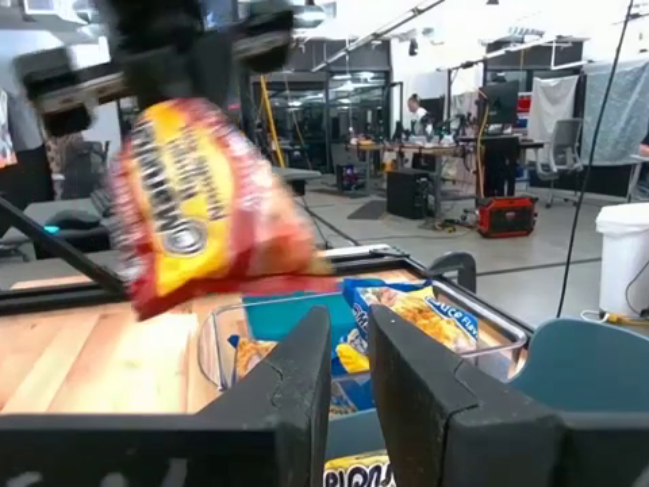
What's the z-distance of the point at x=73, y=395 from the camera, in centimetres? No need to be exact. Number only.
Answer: 46
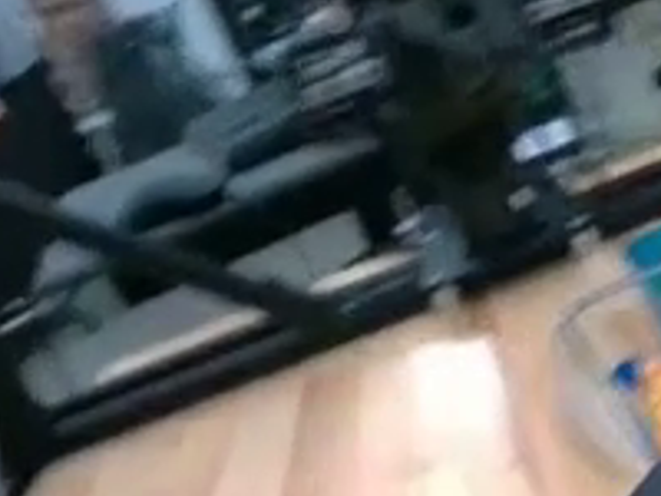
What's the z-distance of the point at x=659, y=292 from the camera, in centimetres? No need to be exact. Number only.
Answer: 49
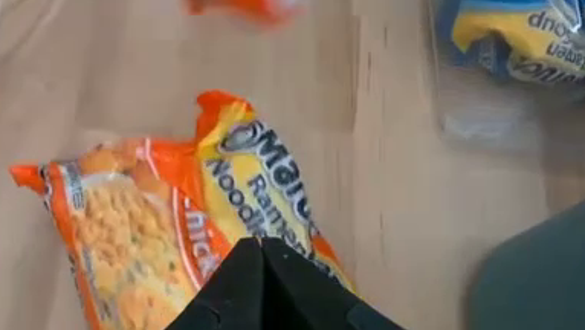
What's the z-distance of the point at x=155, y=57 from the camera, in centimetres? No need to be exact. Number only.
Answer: 25
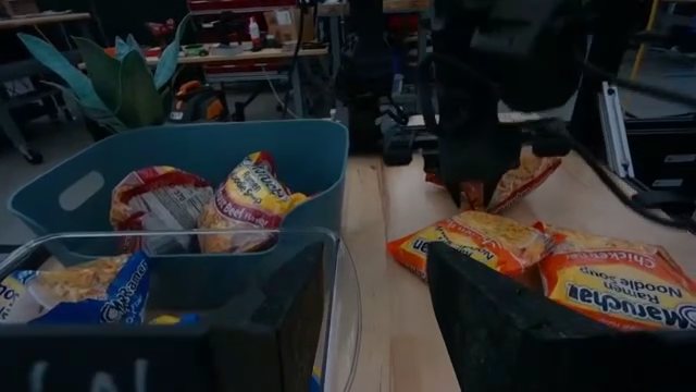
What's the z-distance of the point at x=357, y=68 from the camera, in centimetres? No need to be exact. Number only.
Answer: 52
